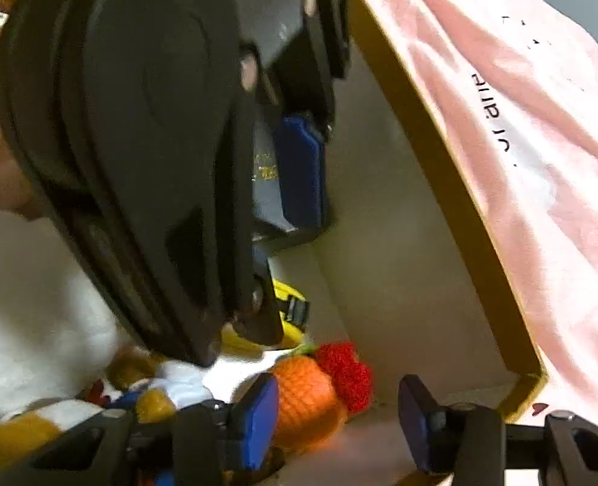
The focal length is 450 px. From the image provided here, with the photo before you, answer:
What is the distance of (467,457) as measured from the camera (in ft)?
0.232

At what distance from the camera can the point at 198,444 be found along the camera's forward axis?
78 mm

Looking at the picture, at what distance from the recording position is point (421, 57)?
36.3 centimetres

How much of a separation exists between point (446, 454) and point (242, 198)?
73 mm

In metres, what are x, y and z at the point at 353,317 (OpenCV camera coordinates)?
(0.029, 0.039, 0.235)

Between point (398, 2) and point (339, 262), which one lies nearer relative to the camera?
point (339, 262)

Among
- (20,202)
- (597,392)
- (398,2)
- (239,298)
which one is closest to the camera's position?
(239,298)

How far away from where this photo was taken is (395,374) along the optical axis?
0.707 ft

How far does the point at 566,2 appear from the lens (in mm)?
1472

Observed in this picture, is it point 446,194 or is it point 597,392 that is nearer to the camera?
point 446,194

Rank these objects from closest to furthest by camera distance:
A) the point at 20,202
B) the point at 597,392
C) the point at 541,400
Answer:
the point at 20,202, the point at 541,400, the point at 597,392

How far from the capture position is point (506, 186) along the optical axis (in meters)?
0.318

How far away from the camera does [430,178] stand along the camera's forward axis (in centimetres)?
17.3

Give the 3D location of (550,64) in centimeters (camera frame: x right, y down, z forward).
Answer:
(39.7, -29.8, 61.2)

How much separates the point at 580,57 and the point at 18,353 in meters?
0.963

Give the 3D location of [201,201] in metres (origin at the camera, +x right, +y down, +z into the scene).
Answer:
(-0.017, -0.007, 0.076)

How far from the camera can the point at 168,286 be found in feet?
0.245

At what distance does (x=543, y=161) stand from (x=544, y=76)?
0.386 ft

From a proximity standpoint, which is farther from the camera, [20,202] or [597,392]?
[597,392]

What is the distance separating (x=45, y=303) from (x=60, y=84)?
108 mm

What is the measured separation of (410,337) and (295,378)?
60 mm

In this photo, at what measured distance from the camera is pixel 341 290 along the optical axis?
0.783 feet
